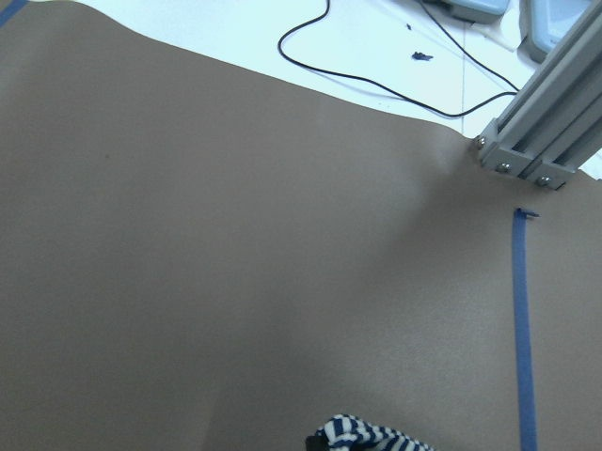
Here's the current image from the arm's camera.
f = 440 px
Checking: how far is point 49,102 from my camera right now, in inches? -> 11.2 in
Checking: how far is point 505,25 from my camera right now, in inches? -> 25.9 in
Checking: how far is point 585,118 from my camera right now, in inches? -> 11.0 in
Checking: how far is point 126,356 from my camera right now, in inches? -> 8.4 in
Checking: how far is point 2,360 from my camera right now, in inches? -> 8.0 in
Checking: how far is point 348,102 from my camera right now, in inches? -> 13.5 in
